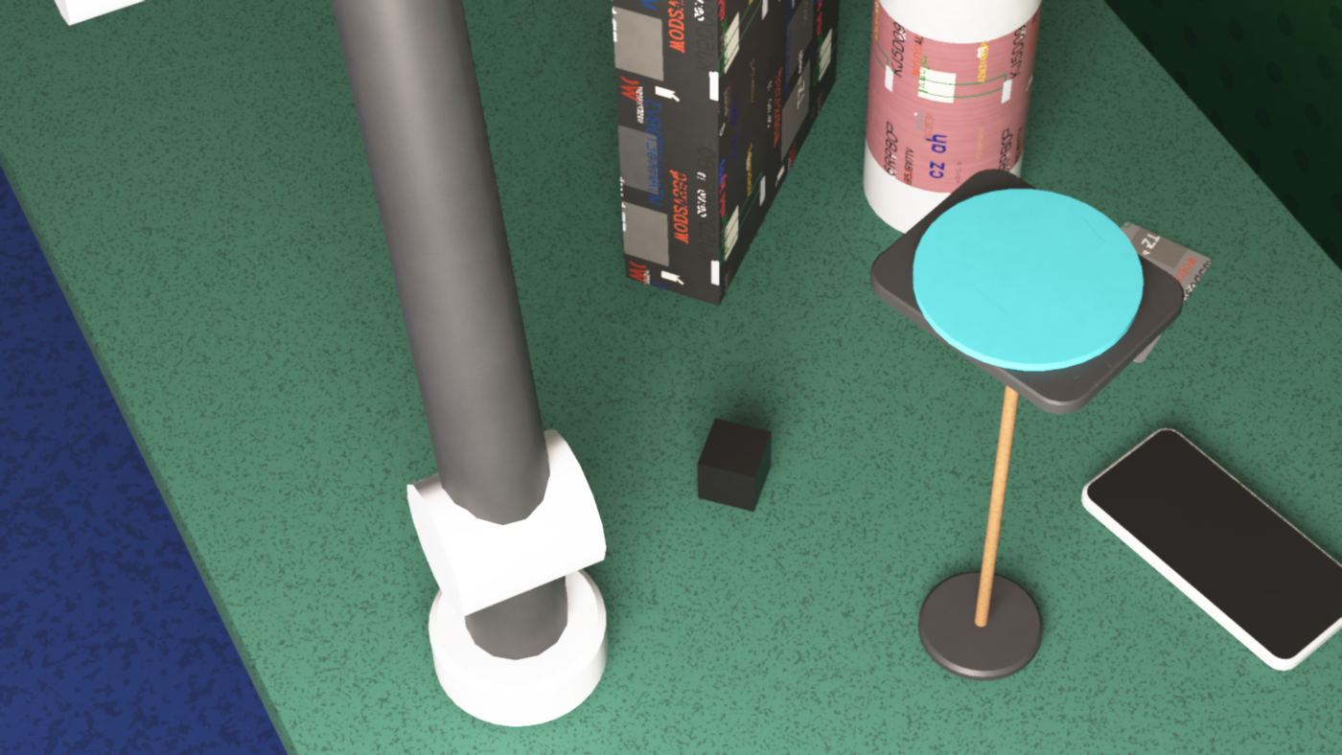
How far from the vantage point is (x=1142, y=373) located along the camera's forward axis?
143.6cm

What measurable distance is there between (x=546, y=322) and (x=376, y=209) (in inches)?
5.10

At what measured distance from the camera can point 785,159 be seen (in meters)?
1.51

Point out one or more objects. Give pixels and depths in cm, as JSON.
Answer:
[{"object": "phone", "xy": [1221, 546], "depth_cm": 135.7}, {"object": "cube", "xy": [734, 465], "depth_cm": 136.6}]

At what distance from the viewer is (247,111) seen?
156.6 cm

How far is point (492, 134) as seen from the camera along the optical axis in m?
1.55

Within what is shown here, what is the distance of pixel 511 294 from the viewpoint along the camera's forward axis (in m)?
1.15

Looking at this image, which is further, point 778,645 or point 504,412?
point 778,645

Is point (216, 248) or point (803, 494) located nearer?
point (803, 494)

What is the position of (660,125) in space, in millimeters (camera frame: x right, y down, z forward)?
(-5, -129, 1372)

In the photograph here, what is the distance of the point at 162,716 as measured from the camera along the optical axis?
234.5 cm

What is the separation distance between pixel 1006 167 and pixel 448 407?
0.43 meters

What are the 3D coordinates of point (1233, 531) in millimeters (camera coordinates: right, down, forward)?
(285, 78, 1363)

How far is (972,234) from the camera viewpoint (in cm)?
113.6

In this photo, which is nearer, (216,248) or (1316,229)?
(216,248)

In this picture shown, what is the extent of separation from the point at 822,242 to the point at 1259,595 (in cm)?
31.9

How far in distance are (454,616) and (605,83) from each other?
1.308 ft

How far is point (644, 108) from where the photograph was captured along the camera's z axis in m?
1.37
